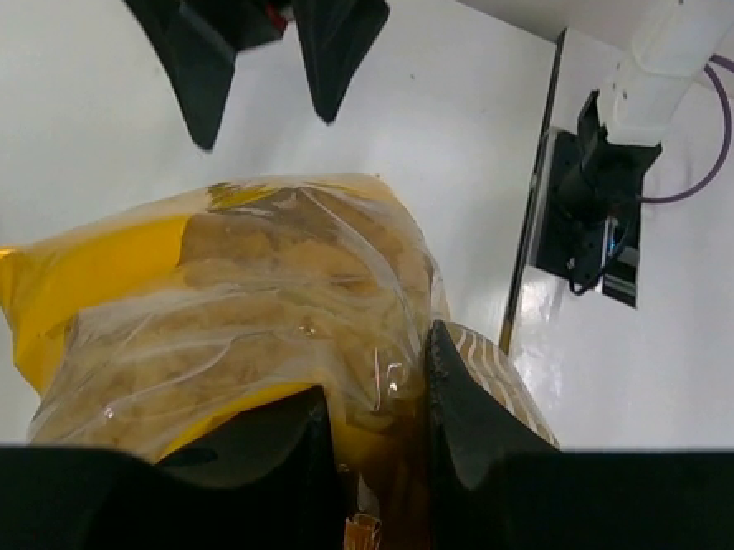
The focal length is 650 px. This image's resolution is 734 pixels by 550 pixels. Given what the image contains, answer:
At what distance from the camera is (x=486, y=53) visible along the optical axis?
80.4 centimetres

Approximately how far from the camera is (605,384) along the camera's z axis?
2.054 ft

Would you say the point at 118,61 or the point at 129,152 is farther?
the point at 118,61

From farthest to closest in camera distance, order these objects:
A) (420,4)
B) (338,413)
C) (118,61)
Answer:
(420,4)
(118,61)
(338,413)

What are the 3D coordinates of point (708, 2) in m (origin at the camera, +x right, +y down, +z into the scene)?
(0.241, -0.193, 0.433)

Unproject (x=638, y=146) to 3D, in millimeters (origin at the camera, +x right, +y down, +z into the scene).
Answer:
(248, -117, 570)

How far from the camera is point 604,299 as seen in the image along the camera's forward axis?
2.202 ft

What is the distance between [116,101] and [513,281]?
43.4 centimetres

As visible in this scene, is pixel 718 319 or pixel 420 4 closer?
pixel 718 319

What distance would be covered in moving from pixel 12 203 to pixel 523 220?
0.490m

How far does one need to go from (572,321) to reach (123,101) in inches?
19.65

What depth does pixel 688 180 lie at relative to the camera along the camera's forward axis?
0.778 metres

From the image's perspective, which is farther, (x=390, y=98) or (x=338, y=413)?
(x=390, y=98)

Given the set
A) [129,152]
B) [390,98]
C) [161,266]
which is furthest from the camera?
[390,98]

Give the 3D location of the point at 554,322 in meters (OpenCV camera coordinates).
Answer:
(0.190, 0.048, 0.645)

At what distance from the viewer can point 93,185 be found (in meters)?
0.604

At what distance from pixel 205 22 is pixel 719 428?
0.597m

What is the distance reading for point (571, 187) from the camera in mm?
672

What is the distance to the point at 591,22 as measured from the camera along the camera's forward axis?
83.2cm

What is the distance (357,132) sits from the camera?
2.295 feet

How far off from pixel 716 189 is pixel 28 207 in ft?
2.511

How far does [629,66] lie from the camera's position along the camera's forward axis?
52.5 cm

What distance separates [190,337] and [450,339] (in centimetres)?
5.1
